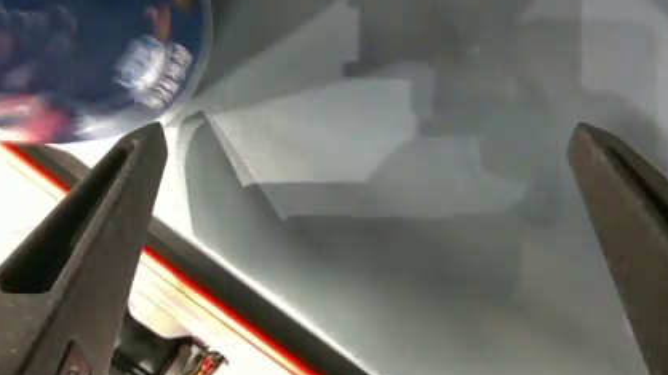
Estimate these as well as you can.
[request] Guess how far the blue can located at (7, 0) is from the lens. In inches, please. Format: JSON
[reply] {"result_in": 2.5}
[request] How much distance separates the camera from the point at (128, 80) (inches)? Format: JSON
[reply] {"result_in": 4.1}
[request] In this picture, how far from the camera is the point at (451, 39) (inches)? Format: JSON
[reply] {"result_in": 5.9}
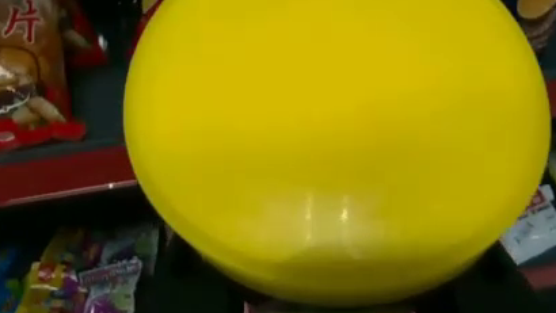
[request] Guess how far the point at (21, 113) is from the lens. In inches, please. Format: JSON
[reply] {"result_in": 17.3}
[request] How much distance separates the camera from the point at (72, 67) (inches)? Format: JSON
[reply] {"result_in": 22.0}
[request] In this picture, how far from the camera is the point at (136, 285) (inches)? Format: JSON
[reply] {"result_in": 29.7}
